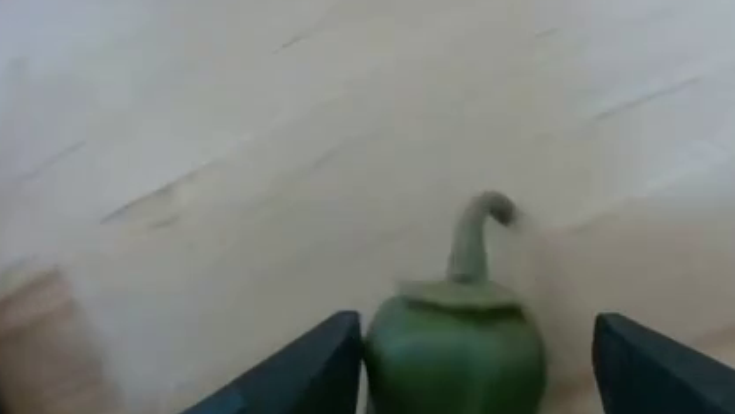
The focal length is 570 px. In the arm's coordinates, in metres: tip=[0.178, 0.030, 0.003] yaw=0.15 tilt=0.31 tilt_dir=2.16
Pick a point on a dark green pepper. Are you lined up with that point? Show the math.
Dark green pepper: pixel (451, 399)
Going straight down, the gripper lands at: (480, 336)
Gap right in the image: about -0.005 m
Gap up in the image: about -0.009 m
Image right, in the arm's axes = (cos(yaw), sin(yaw)) = (cos(0.15), sin(0.15)) = (0.989, 0.149)
Image up, in the arm's axes = (-sin(yaw), cos(yaw)) = (-0.149, 0.989)
Move = gap right * image right + gap up * image up = -0.005 * (0.989, 0.149) + (-0.009) * (-0.149, 0.989) = (-0.004, -0.010) m
New position = tip + move = (0.178, 0.030) + (-0.004, -0.010) = (0.174, 0.020) m
Length of the move = sqrt((-0.004)^2 + (-0.010)^2) = 0.011 m
Lined up (within 0.02 m)? 0.011 < 0.02, so yes
